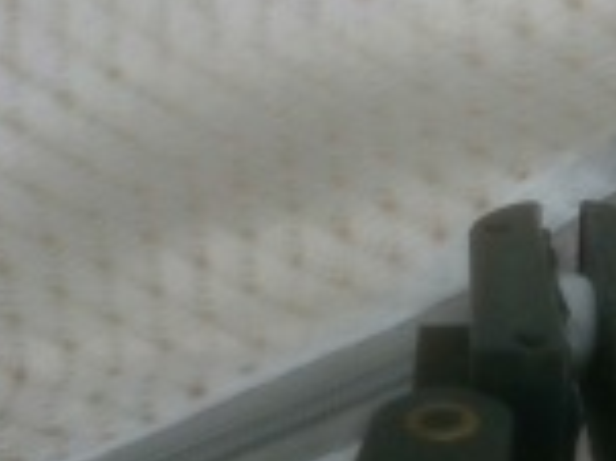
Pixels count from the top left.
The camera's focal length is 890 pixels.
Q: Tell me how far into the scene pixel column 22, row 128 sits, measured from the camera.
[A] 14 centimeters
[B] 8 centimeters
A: [A]
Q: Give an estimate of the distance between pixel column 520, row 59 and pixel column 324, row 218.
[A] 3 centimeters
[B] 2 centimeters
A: [A]
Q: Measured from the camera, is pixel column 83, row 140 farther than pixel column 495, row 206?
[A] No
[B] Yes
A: [B]
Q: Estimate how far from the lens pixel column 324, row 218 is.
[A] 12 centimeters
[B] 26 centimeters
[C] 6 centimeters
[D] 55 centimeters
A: [A]
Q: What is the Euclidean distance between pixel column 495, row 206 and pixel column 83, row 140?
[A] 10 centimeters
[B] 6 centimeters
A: [B]
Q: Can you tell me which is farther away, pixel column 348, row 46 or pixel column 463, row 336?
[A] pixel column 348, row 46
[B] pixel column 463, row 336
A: [A]
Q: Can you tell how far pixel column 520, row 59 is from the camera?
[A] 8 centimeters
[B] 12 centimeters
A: [B]
